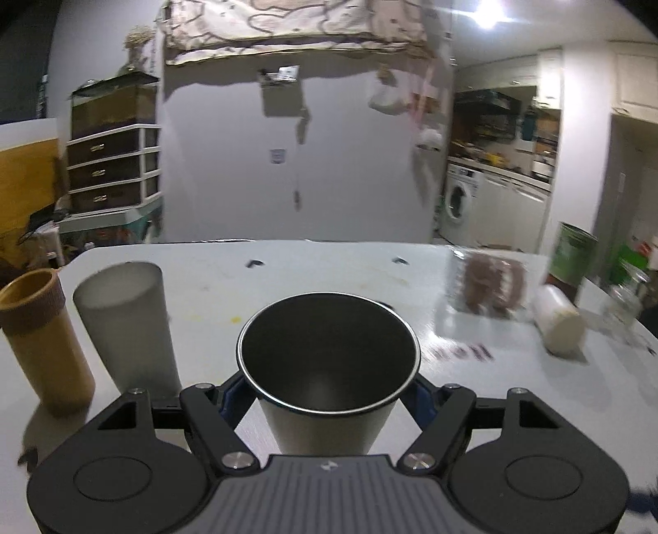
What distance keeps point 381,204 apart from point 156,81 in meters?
1.028

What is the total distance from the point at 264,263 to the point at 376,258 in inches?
7.67

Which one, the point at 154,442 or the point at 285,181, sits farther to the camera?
the point at 285,181

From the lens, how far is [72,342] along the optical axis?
199 mm

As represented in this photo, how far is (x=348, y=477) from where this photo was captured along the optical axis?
0.056 meters

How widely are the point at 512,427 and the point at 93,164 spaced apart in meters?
1.183

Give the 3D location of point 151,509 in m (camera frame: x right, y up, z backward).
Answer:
(-0.034, -0.041, -0.042)

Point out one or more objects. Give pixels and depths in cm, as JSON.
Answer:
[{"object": "cup", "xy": [329, 366], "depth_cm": 16.3}]

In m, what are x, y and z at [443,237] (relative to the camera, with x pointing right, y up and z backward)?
(1.225, 0.672, -3.083)

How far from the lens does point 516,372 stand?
0.967 feet

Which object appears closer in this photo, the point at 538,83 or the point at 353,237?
the point at 353,237

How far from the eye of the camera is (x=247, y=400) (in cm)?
11.7

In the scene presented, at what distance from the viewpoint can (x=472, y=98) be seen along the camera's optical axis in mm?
2328

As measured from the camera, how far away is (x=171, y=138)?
938 mm

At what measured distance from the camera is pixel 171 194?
1.050m

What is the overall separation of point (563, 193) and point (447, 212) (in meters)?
1.581

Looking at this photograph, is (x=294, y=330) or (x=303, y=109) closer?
(x=294, y=330)

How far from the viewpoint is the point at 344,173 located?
1104mm
